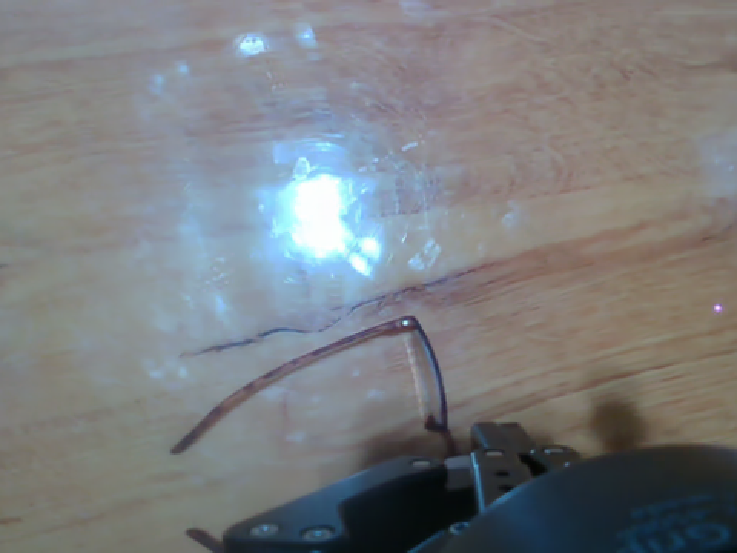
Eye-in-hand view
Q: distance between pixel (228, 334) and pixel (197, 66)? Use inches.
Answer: About 5.5 in.
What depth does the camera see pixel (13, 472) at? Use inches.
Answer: Approximately 13.9 in.
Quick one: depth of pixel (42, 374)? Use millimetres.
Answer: Around 357 mm.
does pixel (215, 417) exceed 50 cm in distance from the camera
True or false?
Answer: false
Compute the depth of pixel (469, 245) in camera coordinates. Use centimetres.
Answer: Depth: 36.8 cm.
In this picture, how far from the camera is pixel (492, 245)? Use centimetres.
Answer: Depth: 36.8 cm.
